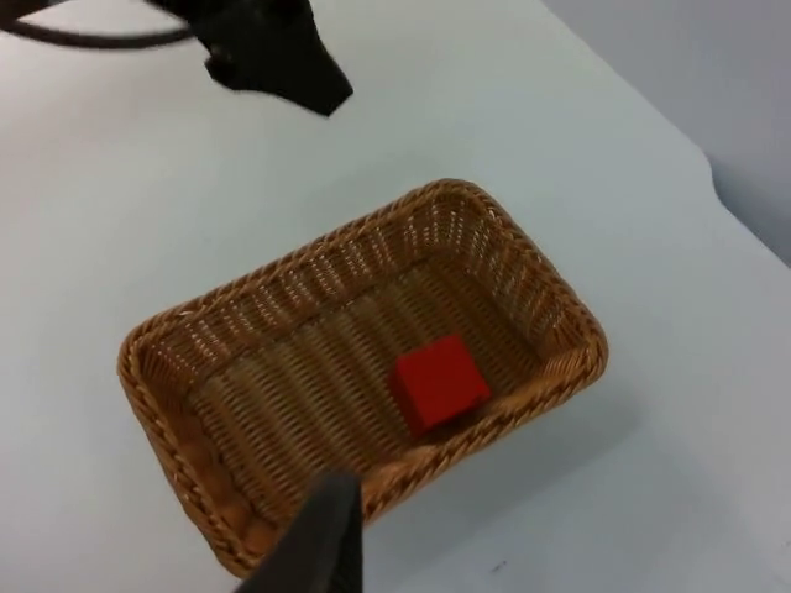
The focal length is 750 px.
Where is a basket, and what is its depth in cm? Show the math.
Position in the image: (162, 409)
Opposite edges: (162, 466), (558, 275)
Apparent size = √((558 - 162)² + (466 - 275)²) = 440 px
Real size ≈ 29.9 cm
Distance from the camera = focal length · real size / apparent size = 750 · 29.9 / 440 = 51.0 cm
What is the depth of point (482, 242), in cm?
58.6
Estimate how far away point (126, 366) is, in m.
0.485
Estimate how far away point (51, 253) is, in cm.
60.5
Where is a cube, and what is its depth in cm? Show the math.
Position in the image: (439, 384)
Opposite edges: (399, 402), (473, 363)
Apparent size = √((473 - 399)² + (402 - 363)²) = 84 px
Real size ≈ 5.8 cm
Distance from the camera = focal length · real size / apparent size = 750 · 5.8 / 84 = 51.8 cm
